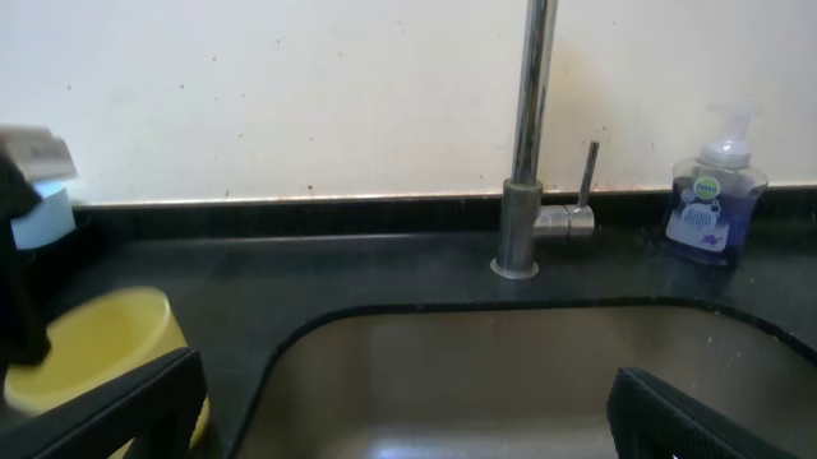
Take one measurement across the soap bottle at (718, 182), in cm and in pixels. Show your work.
Real size ≈ 14.0 cm
Edges: (693, 259), (743, 107)
Size in pixels = √((743 - 693)² + (259 - 107)²) = 160 px
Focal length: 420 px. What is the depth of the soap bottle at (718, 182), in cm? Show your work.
Distance from the camera = focal length · real size / size in pixels = 420 · 14.0 / 160 = 36.8 cm
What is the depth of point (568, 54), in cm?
38.5
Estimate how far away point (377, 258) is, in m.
0.405
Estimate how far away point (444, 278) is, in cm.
37.2
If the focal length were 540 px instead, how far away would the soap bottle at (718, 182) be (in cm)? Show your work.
Distance from the camera = focal length · real size / size in pixels = 540 · 14.0 / 160 = 47.2 cm
